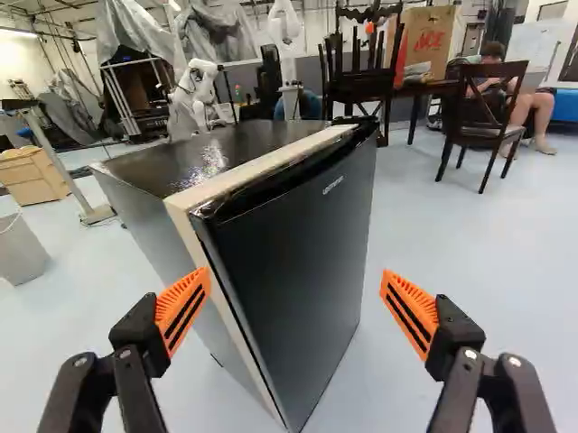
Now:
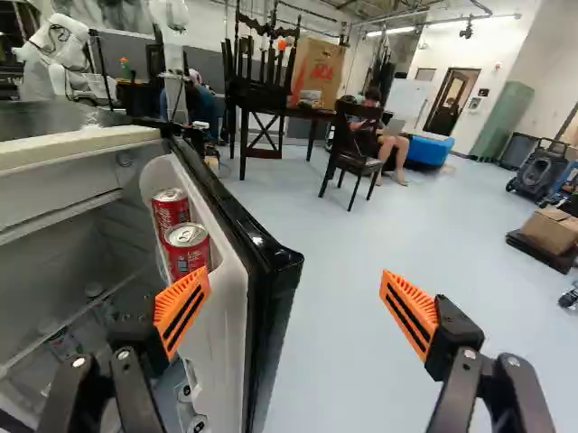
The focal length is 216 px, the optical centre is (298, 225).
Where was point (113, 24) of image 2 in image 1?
[222, 58]
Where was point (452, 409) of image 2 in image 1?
on the gripper
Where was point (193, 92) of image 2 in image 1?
[302, 99]
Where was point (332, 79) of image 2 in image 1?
[441, 45]
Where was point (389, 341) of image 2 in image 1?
out of view
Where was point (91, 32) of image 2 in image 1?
[219, 67]
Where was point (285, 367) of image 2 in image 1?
hidden
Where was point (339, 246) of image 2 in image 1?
[480, 235]
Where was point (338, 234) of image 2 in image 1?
[474, 220]
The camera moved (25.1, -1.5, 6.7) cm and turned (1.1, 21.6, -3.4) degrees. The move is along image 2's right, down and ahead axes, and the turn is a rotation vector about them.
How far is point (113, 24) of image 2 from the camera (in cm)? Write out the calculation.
Match in image 1: (222, 58)
Lens distortion: too large to triangulate
Depth ~ 278.2 cm
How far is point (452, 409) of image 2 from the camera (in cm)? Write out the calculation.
Match in image 1: it moves with the camera, so can't triangulate
Depth ~ 8.0 cm
